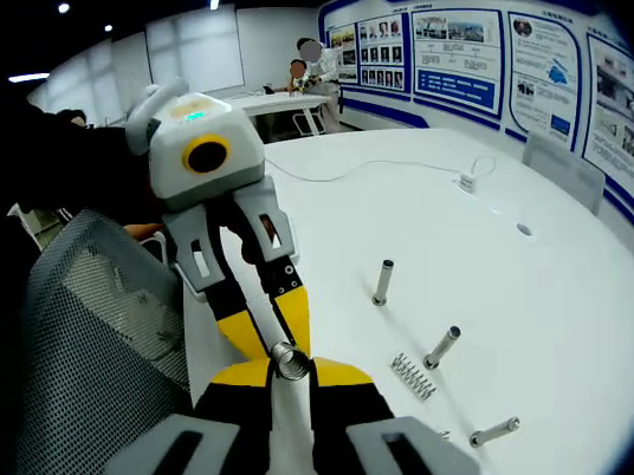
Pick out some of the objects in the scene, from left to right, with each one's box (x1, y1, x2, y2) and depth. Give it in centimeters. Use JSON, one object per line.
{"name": "white desk", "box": [225, 92, 328, 136], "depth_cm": 191.1}
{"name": "blue white wall poster", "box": [329, 24, 357, 83], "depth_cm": 303.4}
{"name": "blue white wall poster", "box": [357, 15, 405, 91], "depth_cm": 232.9}
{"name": "silver metal bolt", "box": [373, 260, 394, 306], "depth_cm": 25.5}
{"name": "silver metal bolt", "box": [423, 326, 461, 370], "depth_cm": 18.7}

